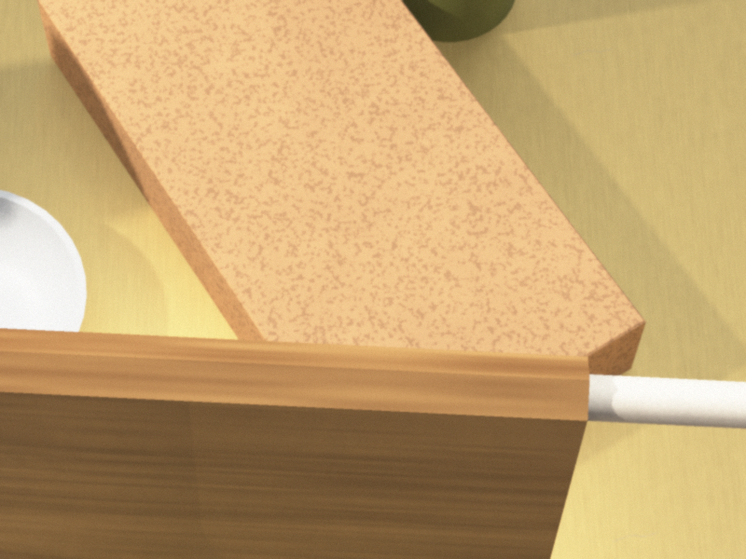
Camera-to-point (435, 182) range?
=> around 0.765 m
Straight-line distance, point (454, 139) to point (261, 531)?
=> around 0.380 m
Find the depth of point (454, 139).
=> around 0.773 m
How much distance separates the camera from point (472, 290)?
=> around 0.745 m
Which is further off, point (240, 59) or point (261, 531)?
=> point (240, 59)
